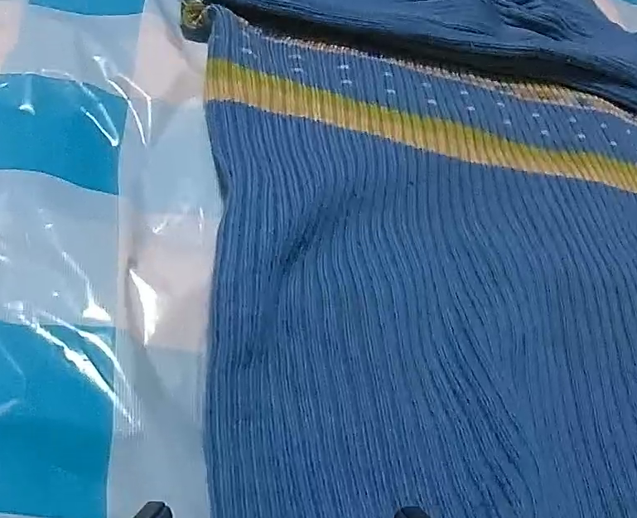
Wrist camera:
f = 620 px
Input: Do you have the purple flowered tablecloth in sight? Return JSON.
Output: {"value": false}
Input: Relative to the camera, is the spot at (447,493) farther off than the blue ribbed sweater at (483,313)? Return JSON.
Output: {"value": false}
